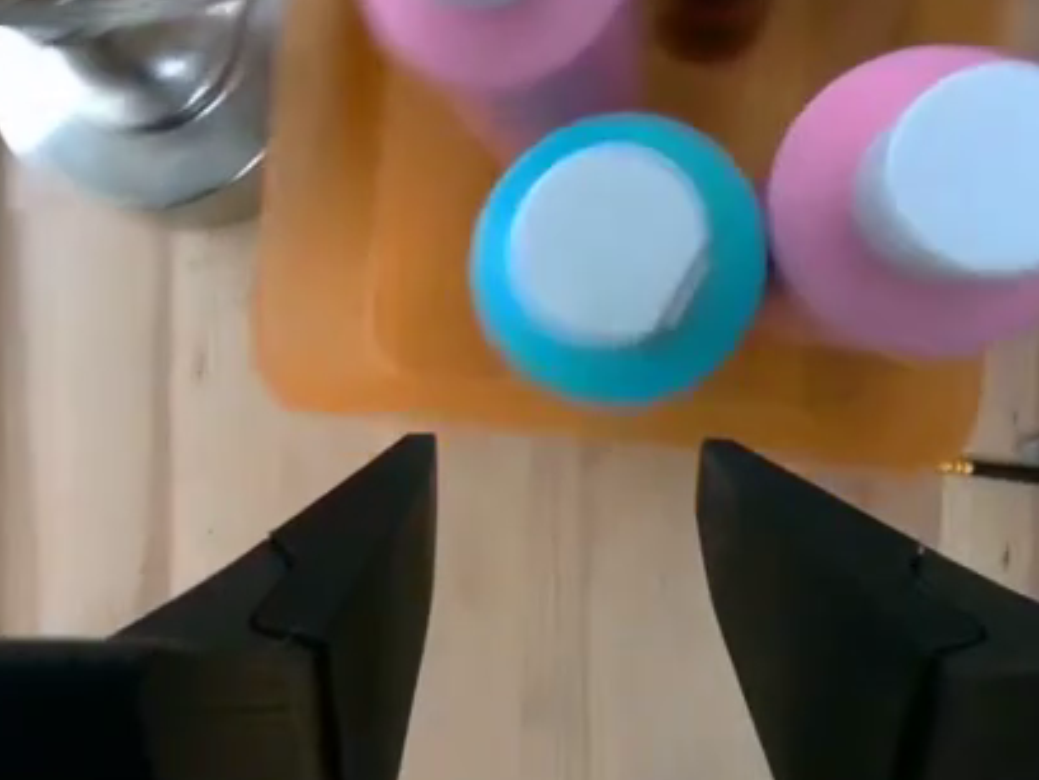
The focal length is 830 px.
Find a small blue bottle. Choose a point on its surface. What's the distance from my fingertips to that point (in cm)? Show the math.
Where the fingertips would meet: pixel (571, 492), depth ~ 11.0 cm
Small blue bottle: pixel (618, 268), depth ~ 11.1 cm
Ahead = object depth - fingertip depth = 11.1 - 11.0 = 0.1 cm
Right of the fingertips ~ 0.6 cm
Down from the fingertips ~ -3.0 cm
Distance = sqrt(ahead**2 + right**2 + down**2) = sqrt(0.1**2 + 0.6**2 + (-3.0)**2) = 3.1 cm
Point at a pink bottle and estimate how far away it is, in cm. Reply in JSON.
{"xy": [943, 179], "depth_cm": 10.3}
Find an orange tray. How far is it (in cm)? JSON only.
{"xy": [379, 179], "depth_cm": 28.9}
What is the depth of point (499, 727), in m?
0.285
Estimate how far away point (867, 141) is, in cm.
12.3
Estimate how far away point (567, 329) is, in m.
0.113
